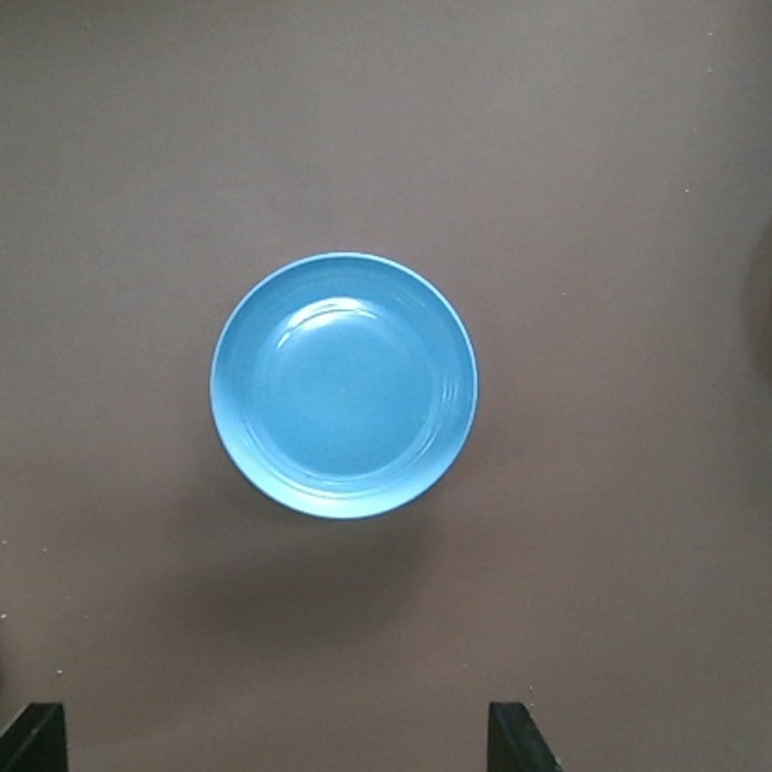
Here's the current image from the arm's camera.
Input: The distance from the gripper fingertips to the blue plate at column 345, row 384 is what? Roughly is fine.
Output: 16 in.
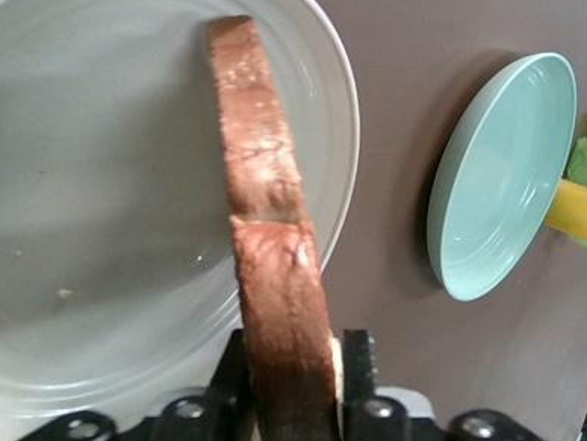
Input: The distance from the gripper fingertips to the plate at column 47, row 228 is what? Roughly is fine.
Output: 4 in.
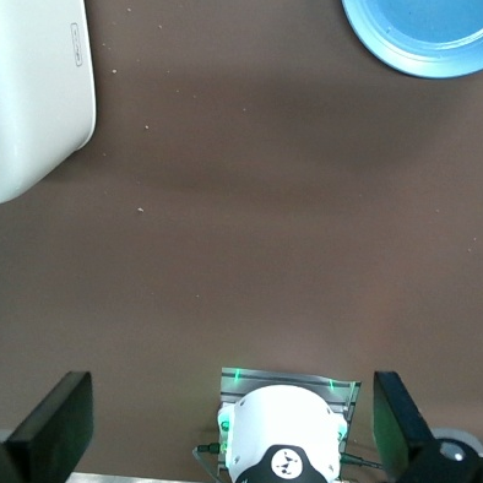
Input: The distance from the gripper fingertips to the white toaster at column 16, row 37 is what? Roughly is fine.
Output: 12 in.
